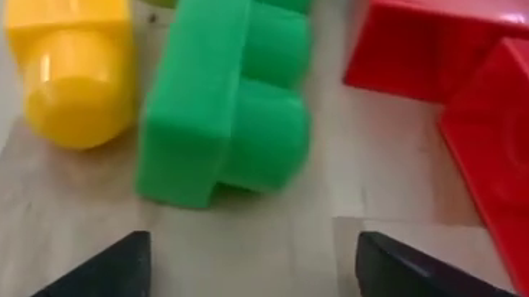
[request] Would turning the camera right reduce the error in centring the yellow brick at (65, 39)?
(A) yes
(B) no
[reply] B
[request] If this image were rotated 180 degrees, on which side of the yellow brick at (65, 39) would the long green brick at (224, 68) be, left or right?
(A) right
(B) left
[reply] B
